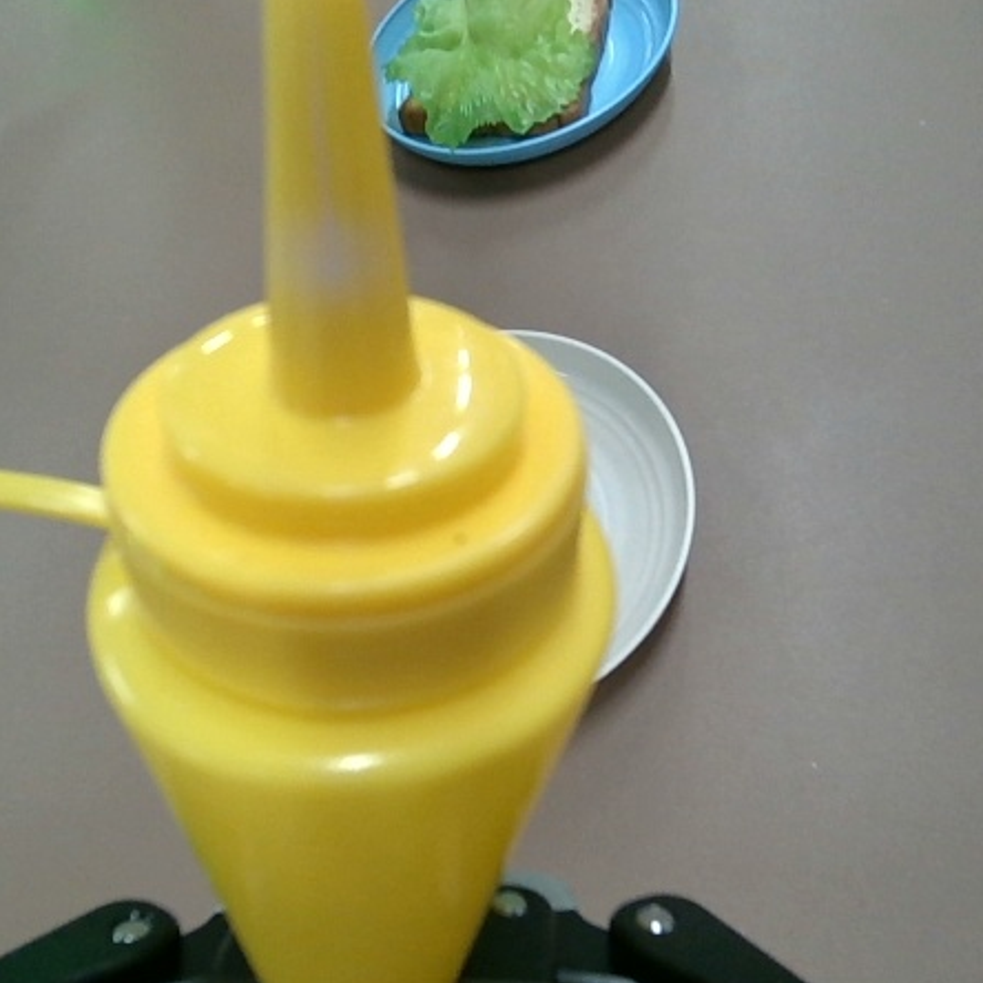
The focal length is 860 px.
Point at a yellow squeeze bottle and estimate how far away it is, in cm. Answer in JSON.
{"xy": [353, 592], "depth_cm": 6.7}
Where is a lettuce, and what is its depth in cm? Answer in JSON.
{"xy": [485, 60], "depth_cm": 51.1}
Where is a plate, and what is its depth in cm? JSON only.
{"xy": [643, 477], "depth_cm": 39.2}
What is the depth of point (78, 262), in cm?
58.1
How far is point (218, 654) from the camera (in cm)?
7.2
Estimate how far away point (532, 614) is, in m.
0.08
